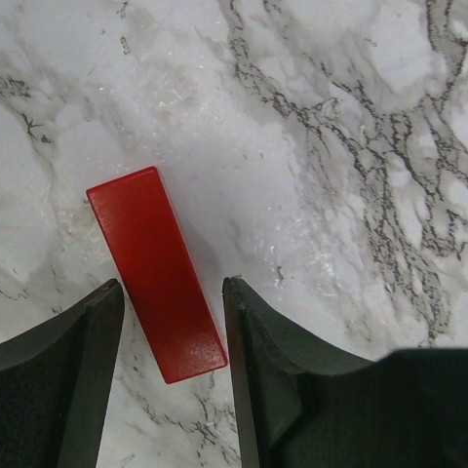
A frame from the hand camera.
What would you say the width of the red block is? Use a full sentence.
Answer:
Width-wise, the red block comes in at 1.1 inches.
